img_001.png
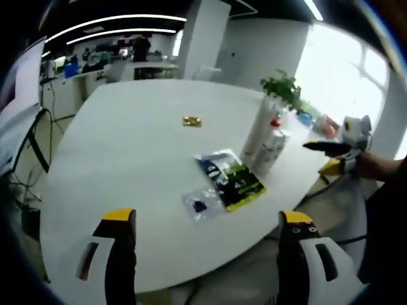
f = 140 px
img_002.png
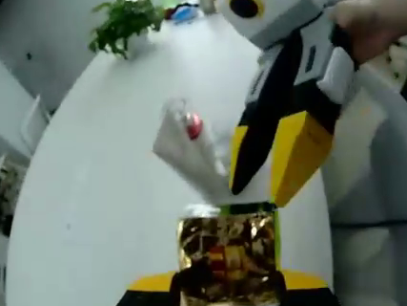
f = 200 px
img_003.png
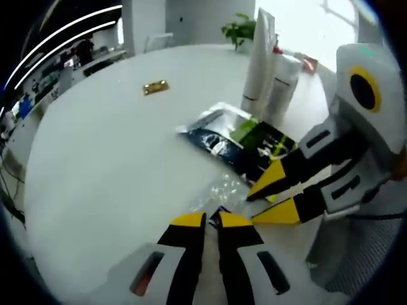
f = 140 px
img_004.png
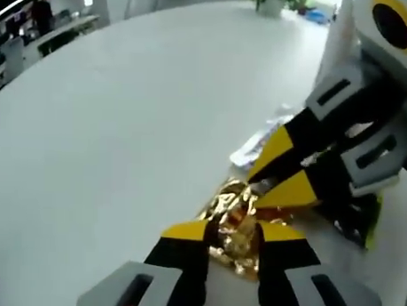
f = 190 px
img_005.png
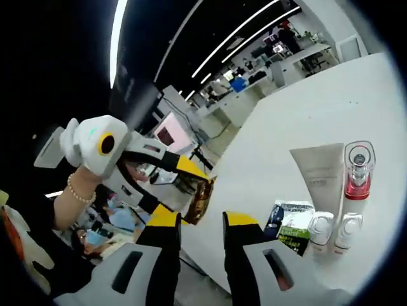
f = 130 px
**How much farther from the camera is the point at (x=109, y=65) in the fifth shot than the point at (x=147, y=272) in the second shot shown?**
43.7 inches

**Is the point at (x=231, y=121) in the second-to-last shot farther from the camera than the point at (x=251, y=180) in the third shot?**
yes

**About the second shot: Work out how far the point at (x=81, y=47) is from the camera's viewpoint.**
approximately 84.3 inches

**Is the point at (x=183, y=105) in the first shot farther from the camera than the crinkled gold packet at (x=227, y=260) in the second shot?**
yes

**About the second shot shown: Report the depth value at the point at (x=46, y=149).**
approximately 29.2 inches

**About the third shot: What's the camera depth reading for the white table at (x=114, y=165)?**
approximately 6.0 inches

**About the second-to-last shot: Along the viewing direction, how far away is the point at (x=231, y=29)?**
approximately 18.8 inches

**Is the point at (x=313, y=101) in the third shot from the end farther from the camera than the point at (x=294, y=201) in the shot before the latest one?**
yes

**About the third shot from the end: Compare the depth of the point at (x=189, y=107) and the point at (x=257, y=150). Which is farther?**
the point at (x=189, y=107)

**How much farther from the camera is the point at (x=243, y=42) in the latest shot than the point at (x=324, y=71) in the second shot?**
141.8 inches

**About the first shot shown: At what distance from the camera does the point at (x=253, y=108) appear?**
approximately 31.9 inches

